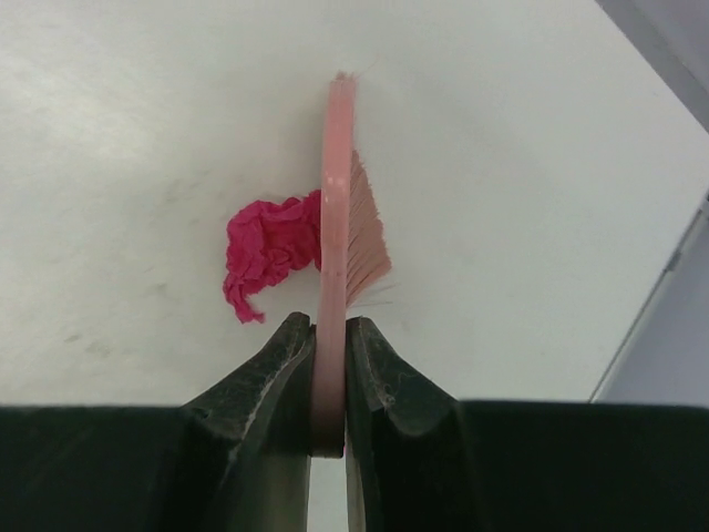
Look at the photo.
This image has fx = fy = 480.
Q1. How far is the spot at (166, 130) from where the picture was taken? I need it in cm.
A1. Seen from the camera, the spot at (166, 130) lies at a depth of 23.2 cm.

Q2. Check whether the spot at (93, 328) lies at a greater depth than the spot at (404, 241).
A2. no

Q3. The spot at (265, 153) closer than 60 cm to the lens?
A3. yes

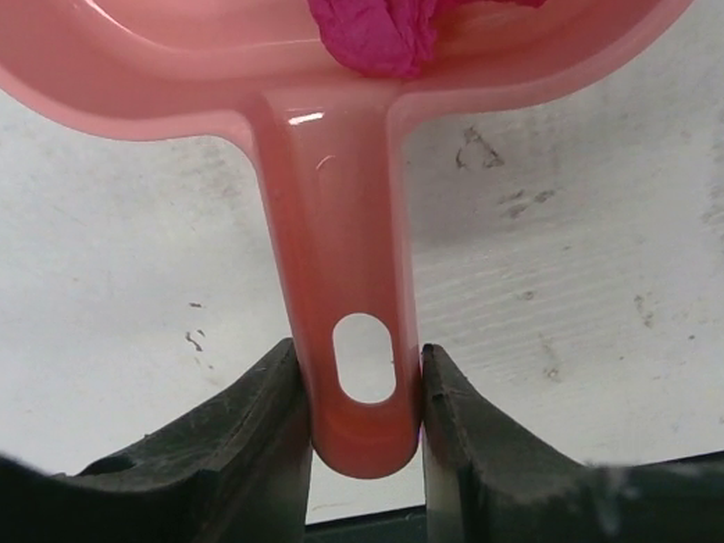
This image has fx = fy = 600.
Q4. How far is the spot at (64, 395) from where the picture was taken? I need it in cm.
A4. Seen from the camera, the spot at (64, 395) lies at a depth of 22.9 cm.

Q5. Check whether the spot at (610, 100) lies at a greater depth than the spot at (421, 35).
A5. yes

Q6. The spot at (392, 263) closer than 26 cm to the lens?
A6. yes

